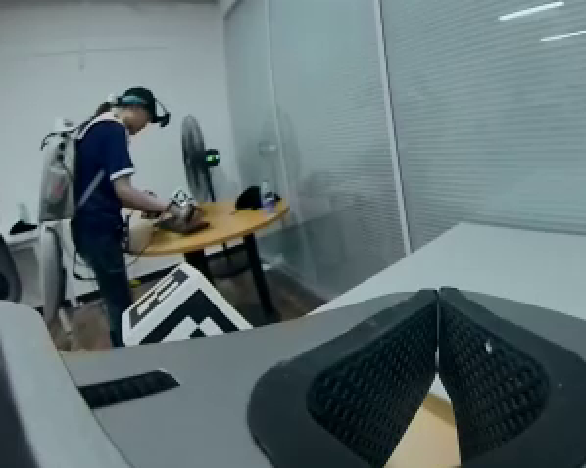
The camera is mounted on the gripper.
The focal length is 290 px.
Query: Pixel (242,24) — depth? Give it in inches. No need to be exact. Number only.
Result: 87
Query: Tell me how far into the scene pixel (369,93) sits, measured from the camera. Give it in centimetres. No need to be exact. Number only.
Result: 113
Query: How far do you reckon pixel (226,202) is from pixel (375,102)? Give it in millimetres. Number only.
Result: 1375
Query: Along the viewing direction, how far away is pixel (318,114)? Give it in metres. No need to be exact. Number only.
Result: 1.52
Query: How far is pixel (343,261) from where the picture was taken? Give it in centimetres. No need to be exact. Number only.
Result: 178
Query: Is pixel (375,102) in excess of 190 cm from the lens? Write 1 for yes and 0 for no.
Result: 0
